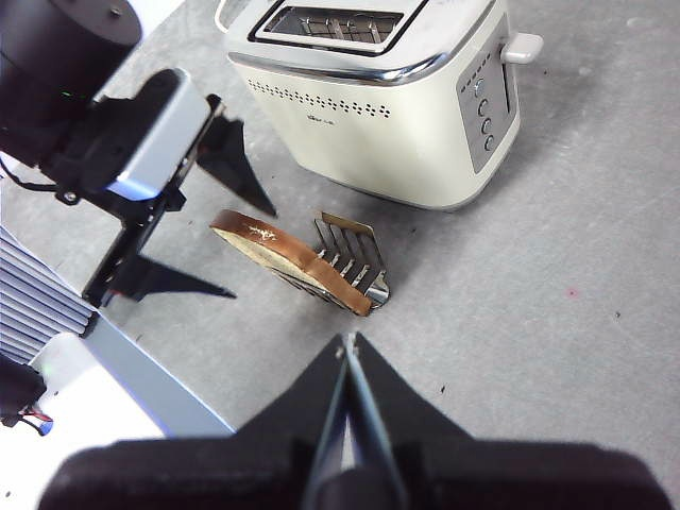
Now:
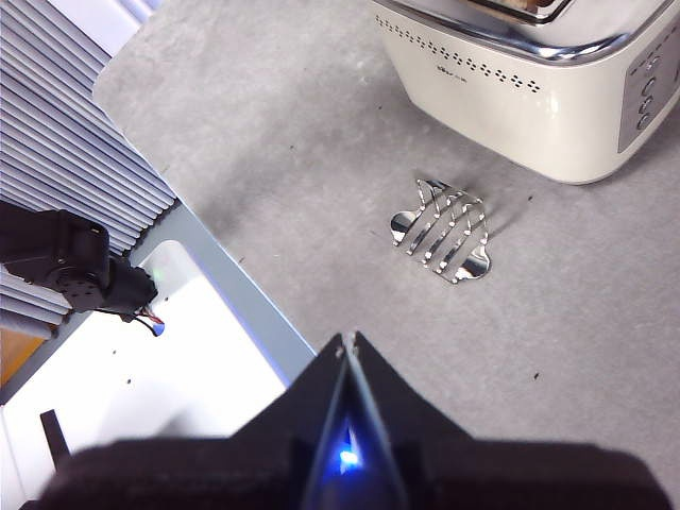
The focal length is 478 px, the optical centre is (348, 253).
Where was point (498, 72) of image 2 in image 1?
[354, 105]
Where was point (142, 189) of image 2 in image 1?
[50, 319]
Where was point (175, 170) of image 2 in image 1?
[70, 263]
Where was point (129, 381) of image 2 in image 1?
[8, 494]
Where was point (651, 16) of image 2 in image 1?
[463, 38]
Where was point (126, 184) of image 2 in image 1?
[31, 315]
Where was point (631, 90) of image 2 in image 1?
[467, 108]
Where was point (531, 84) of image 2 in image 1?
[382, 109]
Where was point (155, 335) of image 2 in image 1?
[42, 434]
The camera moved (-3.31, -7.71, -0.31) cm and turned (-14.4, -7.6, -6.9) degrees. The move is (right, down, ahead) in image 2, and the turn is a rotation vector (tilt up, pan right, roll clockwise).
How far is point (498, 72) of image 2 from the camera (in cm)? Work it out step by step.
Match in image 1: (354, 105)
Lens distortion: small
Corrected for the turn = (354, 105) rotated by (14.4, 7.6, 6.9) degrees = (451, -38)
Shift in y = -38 - 72 = -110 px
Pixels from centre = -38 - 253 = -291 px
Depth = (focal length * move down - pixels from centre * move ahead) / shift = (478 * (-7.71) - (-291) * (-0.31)) / (-110) = (-3685.38 - 90.21) / (-110) = -3775.59 / (-110) = 34.3 cm
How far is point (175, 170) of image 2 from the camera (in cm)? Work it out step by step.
Match in image 1: (70, 263)
Lens distortion: small
Corrected for the turn = (70, 263) rotated by (14.4, 7.6, 6.9) degrees = (149, 115)
Shift in y = 115 - 170 = -55 px
Pixels from centre = 115 - 253 = -138 px
Depth = (focal length * move down - pixels from centre * move ahead) / shift = (478 * (-7.71) - (-138) * (-0.31)) / (-55) = (-3685.38 - 42.78) / (-55) = -3728.16 / (-55) = 67.8 cm
